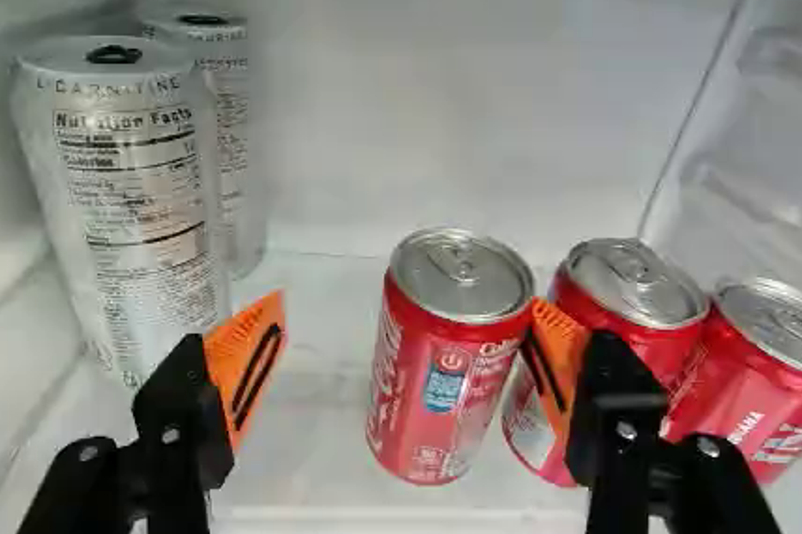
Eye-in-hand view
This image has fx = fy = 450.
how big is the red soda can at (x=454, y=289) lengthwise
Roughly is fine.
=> Approximately 4 inches
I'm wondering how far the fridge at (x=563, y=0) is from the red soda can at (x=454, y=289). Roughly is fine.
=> Approximately 8 inches
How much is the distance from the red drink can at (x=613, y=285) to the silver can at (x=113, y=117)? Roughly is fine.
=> Approximately 7 inches
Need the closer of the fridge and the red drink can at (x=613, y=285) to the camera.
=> The red drink can
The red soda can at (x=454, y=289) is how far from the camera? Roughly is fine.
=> Approximately 6 inches
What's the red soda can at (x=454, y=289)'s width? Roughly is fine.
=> Approximately 2 inches
